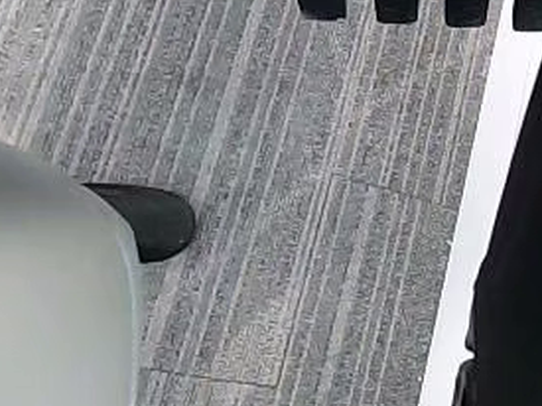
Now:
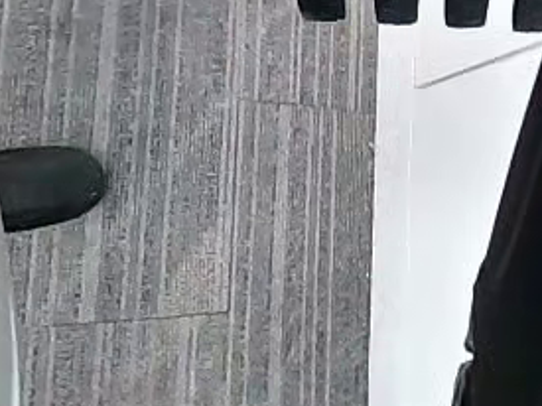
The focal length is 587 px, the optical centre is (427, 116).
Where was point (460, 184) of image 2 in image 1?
hidden
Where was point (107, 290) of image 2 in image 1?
[170, 339]
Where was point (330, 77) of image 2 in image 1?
[421, 167]
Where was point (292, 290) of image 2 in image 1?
[342, 378]
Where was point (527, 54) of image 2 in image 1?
out of view
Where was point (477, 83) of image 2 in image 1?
out of view
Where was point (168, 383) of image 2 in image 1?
out of view
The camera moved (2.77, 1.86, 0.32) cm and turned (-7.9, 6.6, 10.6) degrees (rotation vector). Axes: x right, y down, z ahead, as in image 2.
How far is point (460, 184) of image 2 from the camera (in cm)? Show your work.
Match in image 1: hidden, so can't triangulate
Depth ≈ 50.2 cm
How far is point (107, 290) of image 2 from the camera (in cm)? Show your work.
Match in image 1: (170, 339)
Lens distortion: small
Corrected for the turn = (170, 339) rotated by (7.9, -6.6, -10.6) degrees = (139, 309)
Shift in x = 139 - 107 = 32 px
Pixels from centre = 139 - 427 = -288 px
Depth = (focal length · move right - pixels from centre · move ahead) / shift = (587 · 2.77 - (-288) · 0.32) / 32 = (1625.99 - (-92.16)) / 32 = 1718.15 / 32 = 53.7 cm
